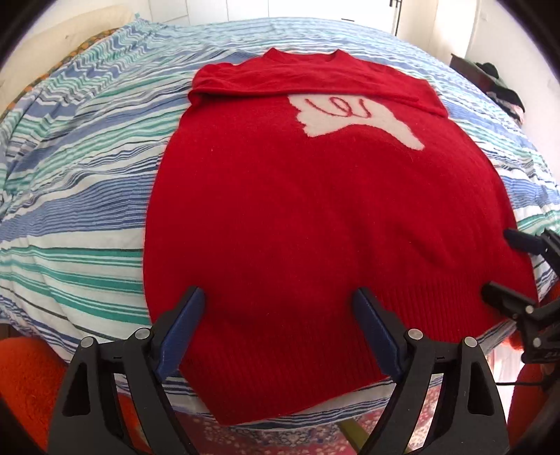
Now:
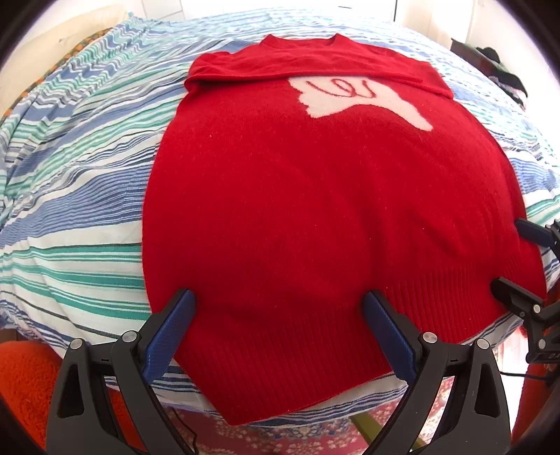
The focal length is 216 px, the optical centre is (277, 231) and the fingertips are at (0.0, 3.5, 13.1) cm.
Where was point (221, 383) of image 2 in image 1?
[216, 386]
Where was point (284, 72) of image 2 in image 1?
[284, 89]
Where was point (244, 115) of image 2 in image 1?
[244, 130]
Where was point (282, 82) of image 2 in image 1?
[282, 98]
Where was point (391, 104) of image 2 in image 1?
[385, 124]
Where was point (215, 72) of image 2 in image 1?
[217, 86]
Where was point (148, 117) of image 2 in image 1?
[151, 125]
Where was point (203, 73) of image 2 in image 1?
[206, 86]
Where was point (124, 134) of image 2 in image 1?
[127, 141]
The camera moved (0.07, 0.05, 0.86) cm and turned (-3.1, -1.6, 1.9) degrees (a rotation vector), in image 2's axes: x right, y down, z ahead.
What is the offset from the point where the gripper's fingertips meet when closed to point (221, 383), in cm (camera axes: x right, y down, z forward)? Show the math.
Same point in image 1: (216, 386)
Lens distortion: too large to triangulate
Depth ~ 8.0 cm
Right of the camera ~ -2.6 cm
Down from the camera ~ 7.2 cm
Offset = (right, down, depth) - fingertips = (-2.6, 7.2, 8.0) - (0.0, 3.5, 13.1) = (-2.6, 3.7, -5.1) cm
Between the fingers? no
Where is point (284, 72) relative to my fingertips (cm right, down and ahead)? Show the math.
Same point in image 1: (284, 89)
Lens distortion: too large to triangulate
Depth ~ 19.2 cm
Right of the camera ~ 0.8 cm
Down from the camera ~ -17.6 cm
Offset = (right, down, depth) - fingertips = (0.8, -17.6, 19.2) - (0.0, 3.5, 13.1) = (0.8, -21.1, 6.1) cm
Between the fingers? no
